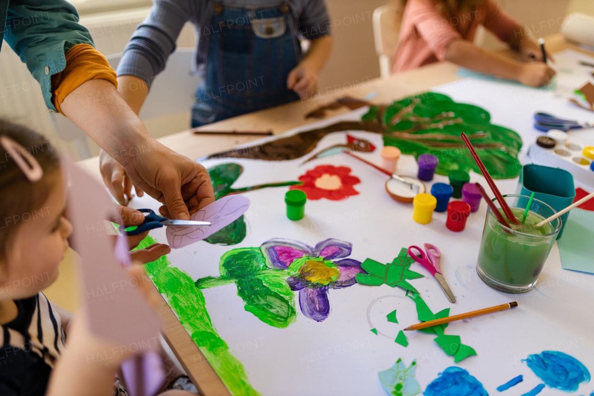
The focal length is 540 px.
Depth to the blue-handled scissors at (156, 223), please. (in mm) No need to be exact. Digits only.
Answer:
719
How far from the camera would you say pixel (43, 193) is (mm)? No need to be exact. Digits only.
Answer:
513
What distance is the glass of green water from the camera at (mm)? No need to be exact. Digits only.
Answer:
691
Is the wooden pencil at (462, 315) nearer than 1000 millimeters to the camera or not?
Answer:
Yes.
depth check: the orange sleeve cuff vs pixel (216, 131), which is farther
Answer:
pixel (216, 131)
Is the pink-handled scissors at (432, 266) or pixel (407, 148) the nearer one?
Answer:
pink-handled scissors at (432, 266)
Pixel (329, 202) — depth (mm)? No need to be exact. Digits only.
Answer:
899
